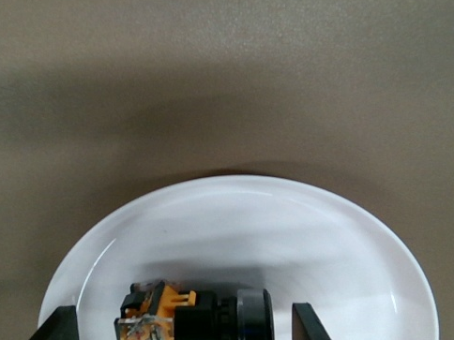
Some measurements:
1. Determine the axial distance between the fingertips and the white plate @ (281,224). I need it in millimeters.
5 mm
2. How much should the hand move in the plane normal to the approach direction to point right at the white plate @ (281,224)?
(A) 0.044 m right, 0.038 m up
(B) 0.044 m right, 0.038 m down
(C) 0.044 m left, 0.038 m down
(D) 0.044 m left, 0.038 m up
(A)
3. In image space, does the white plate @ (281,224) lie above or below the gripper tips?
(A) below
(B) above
(B)
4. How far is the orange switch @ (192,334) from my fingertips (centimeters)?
1.4 cm
